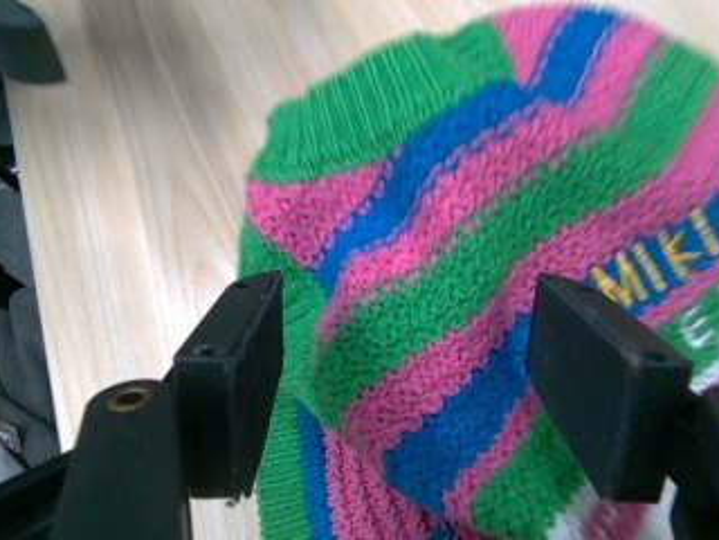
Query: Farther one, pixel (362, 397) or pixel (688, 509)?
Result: Pixel (362, 397)
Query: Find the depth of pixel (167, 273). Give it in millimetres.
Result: About 184 mm
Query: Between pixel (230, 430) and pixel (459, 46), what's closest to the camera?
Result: Pixel (230, 430)
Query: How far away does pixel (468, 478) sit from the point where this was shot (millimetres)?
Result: About 104 mm
